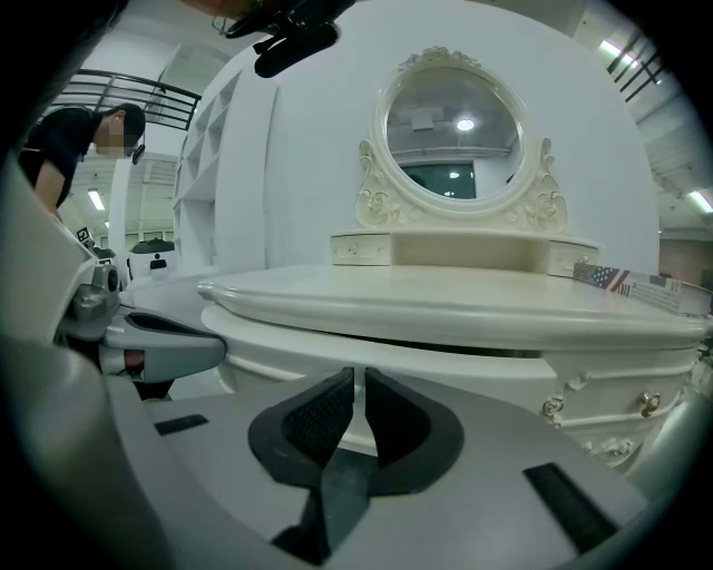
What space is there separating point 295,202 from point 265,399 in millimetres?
748

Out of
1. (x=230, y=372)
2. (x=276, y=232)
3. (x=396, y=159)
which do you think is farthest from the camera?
(x=276, y=232)

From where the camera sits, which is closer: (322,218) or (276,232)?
(322,218)

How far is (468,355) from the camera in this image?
0.329 feet

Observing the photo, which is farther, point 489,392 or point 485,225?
point 485,225

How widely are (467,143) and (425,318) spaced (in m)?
0.700

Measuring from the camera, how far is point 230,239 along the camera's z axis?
586 millimetres

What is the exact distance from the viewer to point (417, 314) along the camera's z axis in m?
0.104

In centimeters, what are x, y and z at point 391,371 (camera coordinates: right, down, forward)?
(2.1, 5.7, 10.5)

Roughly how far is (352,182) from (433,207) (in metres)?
0.296

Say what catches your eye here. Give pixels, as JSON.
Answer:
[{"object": "oval mirror", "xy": [452, 135]}, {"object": "person", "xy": [68, 146]}]

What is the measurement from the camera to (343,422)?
0.087 meters

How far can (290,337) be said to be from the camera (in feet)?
0.431

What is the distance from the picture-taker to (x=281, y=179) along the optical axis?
655 millimetres

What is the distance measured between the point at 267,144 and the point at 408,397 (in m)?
1.095

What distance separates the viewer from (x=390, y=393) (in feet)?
0.251

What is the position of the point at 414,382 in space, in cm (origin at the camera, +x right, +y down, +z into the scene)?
(3.1, 5.4, 8.4)

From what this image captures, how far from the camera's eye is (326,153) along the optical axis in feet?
1.802
